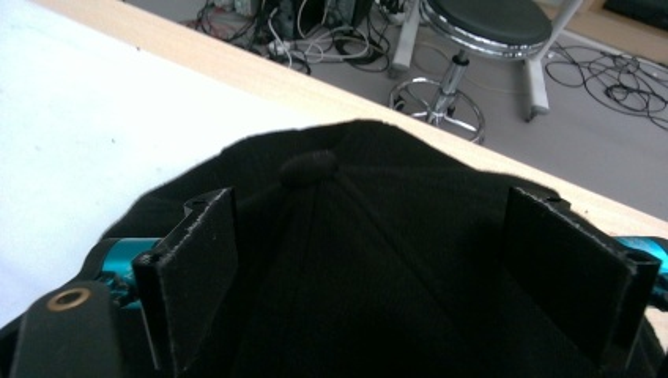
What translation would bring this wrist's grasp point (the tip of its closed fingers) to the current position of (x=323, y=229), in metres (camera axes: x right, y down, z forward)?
(-0.012, 0.007, 0.005)

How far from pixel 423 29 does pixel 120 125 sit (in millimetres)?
1709

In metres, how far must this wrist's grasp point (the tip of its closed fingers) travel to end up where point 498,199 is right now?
0.064

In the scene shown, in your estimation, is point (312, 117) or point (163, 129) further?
point (312, 117)

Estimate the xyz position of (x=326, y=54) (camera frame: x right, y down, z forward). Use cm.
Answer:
(-2.9, -55.9, 142.5)

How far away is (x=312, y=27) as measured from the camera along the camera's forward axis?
1.471 meters

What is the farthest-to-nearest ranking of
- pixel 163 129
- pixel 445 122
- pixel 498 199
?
pixel 445 122 > pixel 163 129 > pixel 498 199

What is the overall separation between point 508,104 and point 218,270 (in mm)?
1568

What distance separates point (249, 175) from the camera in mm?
166

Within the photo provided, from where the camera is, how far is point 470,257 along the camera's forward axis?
11.3 cm

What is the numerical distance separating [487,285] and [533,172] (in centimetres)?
23.0

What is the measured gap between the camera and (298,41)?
1.439 metres

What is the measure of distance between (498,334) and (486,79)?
1625 millimetres

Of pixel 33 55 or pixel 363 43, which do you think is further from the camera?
pixel 363 43

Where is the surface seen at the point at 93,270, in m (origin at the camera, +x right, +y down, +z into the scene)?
(-0.050, 0.017, 0.070)

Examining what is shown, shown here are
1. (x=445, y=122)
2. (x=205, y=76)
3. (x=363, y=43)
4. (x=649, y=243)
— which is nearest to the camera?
(x=649, y=243)

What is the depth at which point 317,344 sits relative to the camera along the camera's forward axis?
0.300 feet

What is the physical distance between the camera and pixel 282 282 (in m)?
0.104

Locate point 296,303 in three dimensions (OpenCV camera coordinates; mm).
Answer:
(-11, 33, 98)

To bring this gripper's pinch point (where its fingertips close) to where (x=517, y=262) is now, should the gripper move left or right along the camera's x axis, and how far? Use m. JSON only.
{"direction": "right", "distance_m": 0.043}

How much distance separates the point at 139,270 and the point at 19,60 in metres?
0.303

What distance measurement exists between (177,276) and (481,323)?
0.262ft

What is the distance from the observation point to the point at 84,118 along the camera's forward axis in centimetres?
23.3

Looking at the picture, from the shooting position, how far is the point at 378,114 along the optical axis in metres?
0.301

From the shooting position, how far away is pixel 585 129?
1.392 meters

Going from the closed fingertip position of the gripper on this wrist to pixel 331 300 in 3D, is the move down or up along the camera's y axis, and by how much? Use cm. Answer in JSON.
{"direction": "down", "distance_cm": 2.5}
